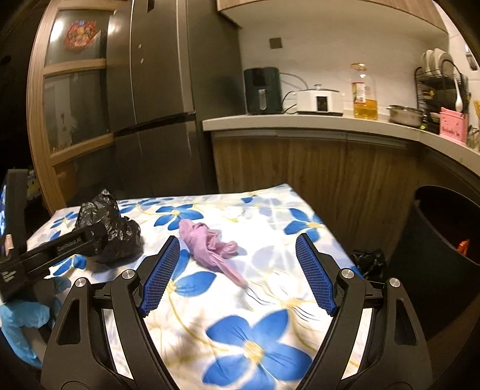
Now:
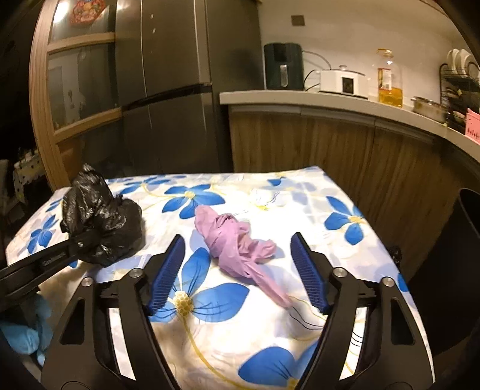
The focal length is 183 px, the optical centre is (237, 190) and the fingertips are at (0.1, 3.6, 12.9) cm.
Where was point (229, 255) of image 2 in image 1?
[199, 248]
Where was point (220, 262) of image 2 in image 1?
[195, 256]
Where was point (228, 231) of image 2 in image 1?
[199, 233]
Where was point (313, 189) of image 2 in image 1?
[279, 203]
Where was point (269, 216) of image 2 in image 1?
[238, 226]
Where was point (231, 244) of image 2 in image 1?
[201, 241]
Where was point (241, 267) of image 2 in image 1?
[208, 257]
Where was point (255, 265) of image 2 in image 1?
[221, 258]
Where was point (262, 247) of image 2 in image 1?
[226, 246]
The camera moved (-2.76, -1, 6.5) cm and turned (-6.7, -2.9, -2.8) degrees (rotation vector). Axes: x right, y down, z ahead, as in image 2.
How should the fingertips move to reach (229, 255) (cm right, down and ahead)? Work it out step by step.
Same point in image 1: (199, 248)
Lens distortion: small
Corrected for the turn = (199, 248) rotated by (6.7, 2.9, 2.8) degrees = (207, 223)
Parallax in y = 223 - 255 = -32 px
Pixels from centre = 223 - 190 = 33 px
Depth = (focal length * move down - pixels from centre * move ahead) / parallax = (183 * (-1) - 33 * 6.5) / (-32) = (-183 - 214.5) / (-32) = -397.5 / (-32) = 12.4 cm
Right of the camera ~ -0.6 cm
Down from the camera ~ 4.6 cm
From the fingertips = (right, down, depth) - fingertips = (-0.6, 4.6, 12.4) - (0.1, 3.6, 12.9) = (-0.7, 1.0, -0.5) cm
Is that point where the fingertips would close? yes
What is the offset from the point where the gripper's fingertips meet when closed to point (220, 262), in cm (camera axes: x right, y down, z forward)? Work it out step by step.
Same point in image 1: (195, 256)
Lens distortion: small
Corrected for the turn = (195, 256) rotated by (6.7, 2.9, 2.8) degrees = (203, 230)
Parallax in y = 230 - 262 = -32 px
Pixels from centre = 230 - 190 = 40 px
Depth = (focal length * move down - pixels from centre * move ahead) / parallax = (183 * (-1) - 40 * 6.5) / (-32) = (-183 - 260) / (-32) = -443 / (-32) = 13.8 cm
Right of the camera ~ -1.4 cm
Down from the camera ~ 5.8 cm
From the fingertips = (right, down, depth) - fingertips = (-1.4, 5.8, 13.8) - (0.1, 3.6, 12.9) = (-1.5, 2.2, 0.9) cm
Is that point where the fingertips would close? no
